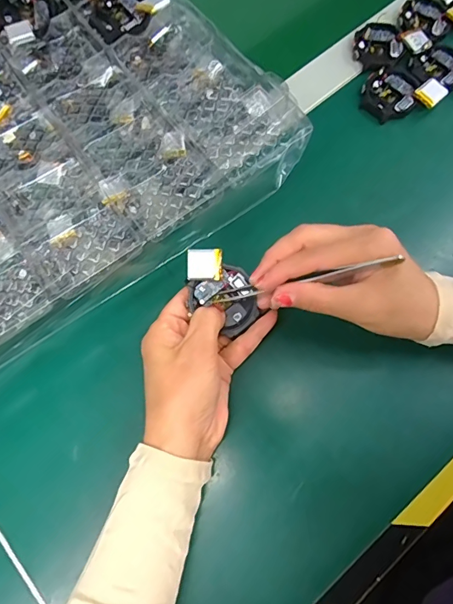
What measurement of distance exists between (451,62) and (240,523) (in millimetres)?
436

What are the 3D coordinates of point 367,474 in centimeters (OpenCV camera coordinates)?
(9.9, 12.1, 29.6)

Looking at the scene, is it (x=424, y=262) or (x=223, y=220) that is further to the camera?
(x=424, y=262)

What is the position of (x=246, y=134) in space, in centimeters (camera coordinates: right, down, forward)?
(1.5, -12.5, 32.1)

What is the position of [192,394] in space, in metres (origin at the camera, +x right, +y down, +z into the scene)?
(-0.020, 0.055, 0.252)

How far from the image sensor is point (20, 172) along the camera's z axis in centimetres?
34.0

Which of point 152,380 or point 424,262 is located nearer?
point 152,380

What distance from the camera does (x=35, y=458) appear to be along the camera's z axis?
0.302 metres

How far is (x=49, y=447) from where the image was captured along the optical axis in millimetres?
305

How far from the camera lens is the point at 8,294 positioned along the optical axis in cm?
29.7

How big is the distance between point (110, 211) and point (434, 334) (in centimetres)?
23.9

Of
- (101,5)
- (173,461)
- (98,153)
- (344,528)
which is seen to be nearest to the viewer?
(173,461)

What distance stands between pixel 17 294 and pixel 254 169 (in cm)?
18.7

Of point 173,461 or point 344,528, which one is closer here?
point 173,461

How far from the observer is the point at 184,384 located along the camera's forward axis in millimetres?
252

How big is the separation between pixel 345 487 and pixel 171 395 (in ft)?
0.474

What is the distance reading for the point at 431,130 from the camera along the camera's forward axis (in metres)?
0.382

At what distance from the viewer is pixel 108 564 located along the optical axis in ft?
0.755

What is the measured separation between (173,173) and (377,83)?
0.220 meters

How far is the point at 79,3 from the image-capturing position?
0.387 metres

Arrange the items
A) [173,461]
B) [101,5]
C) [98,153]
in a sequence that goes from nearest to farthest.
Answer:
[173,461], [98,153], [101,5]

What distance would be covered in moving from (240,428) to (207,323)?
0.290ft

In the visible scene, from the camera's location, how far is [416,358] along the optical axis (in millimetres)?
316
